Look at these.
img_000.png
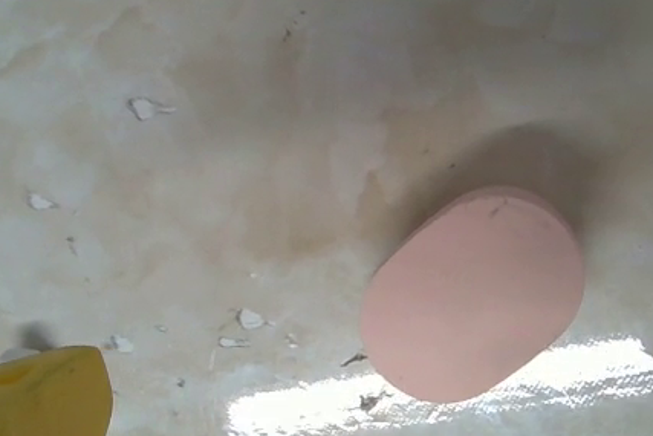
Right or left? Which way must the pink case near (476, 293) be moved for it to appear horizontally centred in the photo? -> left
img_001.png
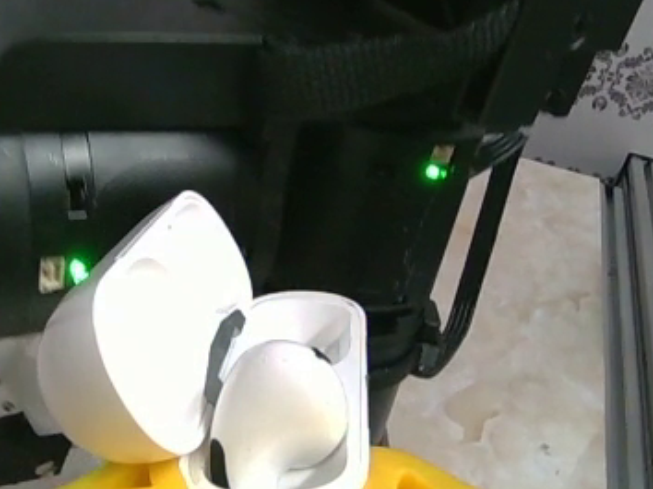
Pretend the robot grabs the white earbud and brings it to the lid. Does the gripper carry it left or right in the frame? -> left
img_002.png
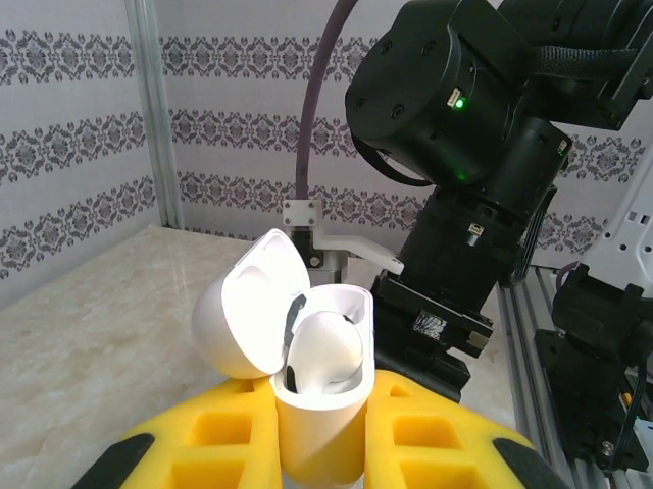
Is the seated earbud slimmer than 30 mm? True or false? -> true
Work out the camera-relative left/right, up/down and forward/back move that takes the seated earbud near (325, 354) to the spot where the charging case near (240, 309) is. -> left 16 mm, up 9 mm, back 1 mm
